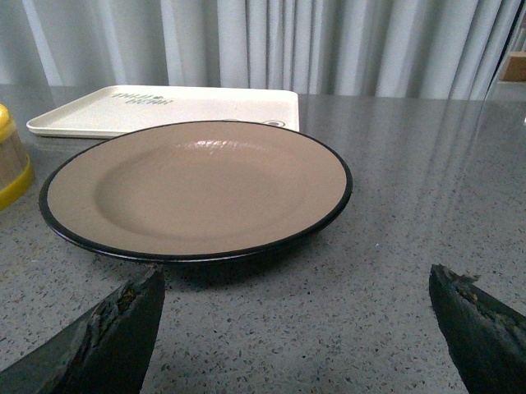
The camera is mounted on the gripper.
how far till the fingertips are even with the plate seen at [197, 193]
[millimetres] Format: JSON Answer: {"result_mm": 173}
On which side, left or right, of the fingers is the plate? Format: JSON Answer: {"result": "left"}
